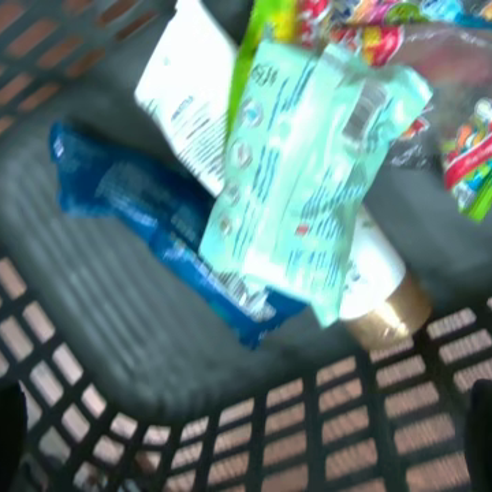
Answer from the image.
Input: Along the gripper's pointing direction, how far is the fingertip plane from the packet at (328, 108)? Use inches. Format: JSON
Output: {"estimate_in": 4.7}
Input: To aim straight at the packet at (328, 108), how far up or down in the gripper's frame should the gripper travel? Use inches. Format: JSON Use signs: + is up.
Output: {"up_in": 1.7}
Input: Am I to the right of the packet at (328, 108), meaning I should slide left? Format: JSON
Output: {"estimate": false}
